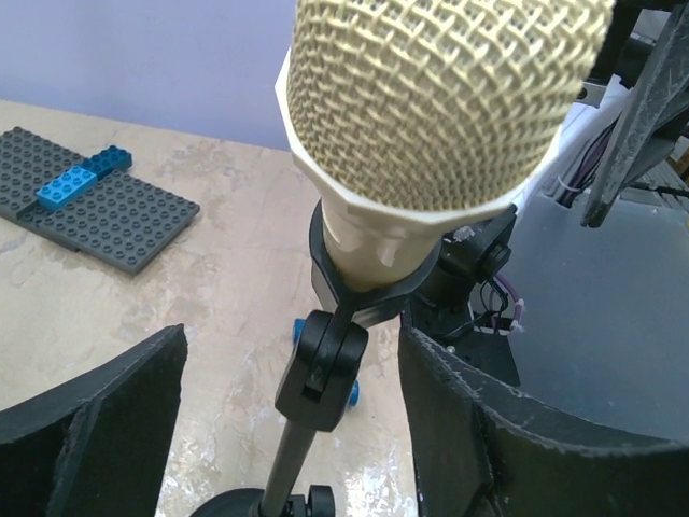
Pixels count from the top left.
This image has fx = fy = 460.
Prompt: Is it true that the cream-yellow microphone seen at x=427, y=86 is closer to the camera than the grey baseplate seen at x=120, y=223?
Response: yes

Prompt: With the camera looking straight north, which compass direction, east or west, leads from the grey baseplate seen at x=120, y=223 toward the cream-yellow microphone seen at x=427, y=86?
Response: east

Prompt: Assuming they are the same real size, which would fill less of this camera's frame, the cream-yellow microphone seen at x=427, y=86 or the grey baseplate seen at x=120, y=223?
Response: the grey baseplate

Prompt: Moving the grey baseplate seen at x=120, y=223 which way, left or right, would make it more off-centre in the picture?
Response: left

